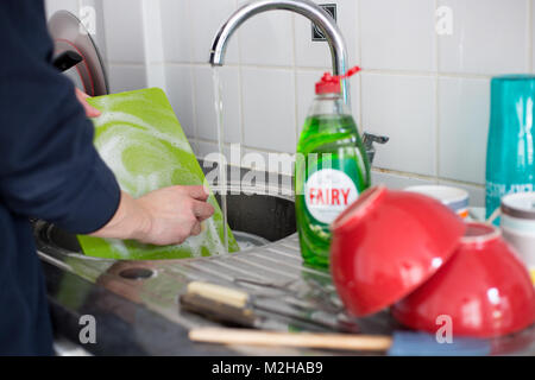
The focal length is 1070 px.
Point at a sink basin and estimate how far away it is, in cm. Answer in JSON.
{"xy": [239, 214], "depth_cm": 170.5}
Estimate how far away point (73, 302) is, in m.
1.201
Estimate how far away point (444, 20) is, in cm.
138.1
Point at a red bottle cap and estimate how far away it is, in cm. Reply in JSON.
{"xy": [333, 82], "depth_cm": 122.0}
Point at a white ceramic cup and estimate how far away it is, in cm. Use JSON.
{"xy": [446, 197], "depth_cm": 118.2}
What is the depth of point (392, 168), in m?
1.509
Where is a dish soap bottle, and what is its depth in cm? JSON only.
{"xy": [326, 168], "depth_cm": 121.3}
